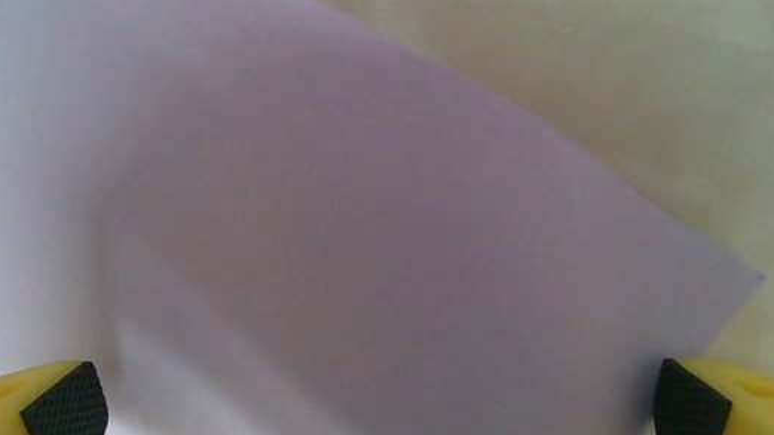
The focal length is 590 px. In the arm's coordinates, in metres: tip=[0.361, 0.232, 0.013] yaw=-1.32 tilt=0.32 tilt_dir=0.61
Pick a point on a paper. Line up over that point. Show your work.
Paper: pixel (394, 305)
Going straight down, the gripper lands at: (382, 379)
Error right in the picture ≈ 0.003 m
Error up in the picture ≈ 0.014 m
Picture right, in the arm's axes = (cos(yaw), sin(yaw)) = (cos(-1.32), sin(-1.32)) = (0.248, -0.969)
Picture up, in the arm's axes = (-sin(yaw), cos(yaw)) = (0.969, 0.248)
Move = error right * picture right + error up * picture up = 0.003 * (0.248, -0.969) + 0.014 * (0.969, 0.248) = (0.014, 0.001) m
New position = tip + move = (0.361, 0.232) + (0.014, 0.001) = (0.375, 0.233) m
Length of the move = sqrt(0.014^2 + 0.001^2) = 0.014 m
Lined up to begin with (within 0.02 m)? 0.014 < 0.02, so yes
